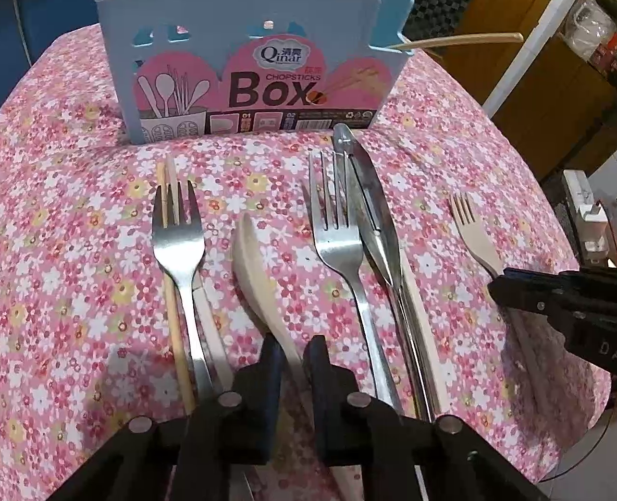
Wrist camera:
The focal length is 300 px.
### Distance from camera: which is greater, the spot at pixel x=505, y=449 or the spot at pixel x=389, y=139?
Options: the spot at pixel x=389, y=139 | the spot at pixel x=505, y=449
the spot at pixel x=389, y=139

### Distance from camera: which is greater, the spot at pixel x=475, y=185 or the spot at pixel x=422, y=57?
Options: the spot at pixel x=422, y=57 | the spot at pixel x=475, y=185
the spot at pixel x=422, y=57

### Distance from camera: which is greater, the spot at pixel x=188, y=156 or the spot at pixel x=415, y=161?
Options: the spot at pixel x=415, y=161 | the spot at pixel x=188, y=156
the spot at pixel x=415, y=161

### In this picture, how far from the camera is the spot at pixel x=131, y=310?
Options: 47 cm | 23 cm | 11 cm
11 cm

